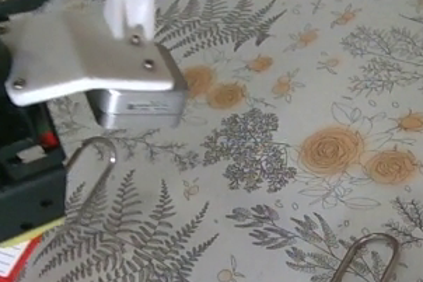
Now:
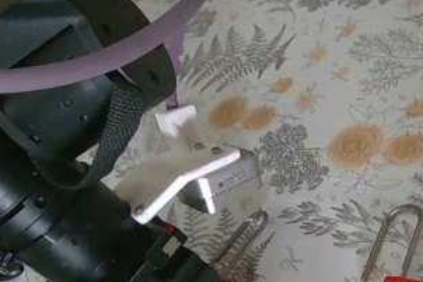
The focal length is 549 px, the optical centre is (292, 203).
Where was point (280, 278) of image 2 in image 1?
out of view
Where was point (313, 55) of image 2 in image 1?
[301, 37]
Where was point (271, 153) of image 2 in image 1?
[232, 139]
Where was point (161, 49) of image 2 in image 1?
moved
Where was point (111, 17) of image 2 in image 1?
moved
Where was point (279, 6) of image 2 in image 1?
out of view
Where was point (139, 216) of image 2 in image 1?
moved
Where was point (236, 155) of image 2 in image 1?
moved
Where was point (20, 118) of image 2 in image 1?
moved
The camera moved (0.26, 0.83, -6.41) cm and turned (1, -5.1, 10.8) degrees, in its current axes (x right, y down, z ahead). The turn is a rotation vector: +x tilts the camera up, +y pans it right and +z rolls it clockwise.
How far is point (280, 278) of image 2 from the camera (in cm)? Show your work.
In image 1: out of view, so can't triangulate
Depth ≈ 36.5 cm
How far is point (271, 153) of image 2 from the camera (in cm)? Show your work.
In image 1: (232, 139)
Lens distortion: small
Corrected for the turn = (232, 139) rotated by (-1, 5.1, -10.8) degrees = (271, 157)
Shift in y = 157 − 153 = 4 px, too small to triangulate
Depth ≈ 44.3 cm
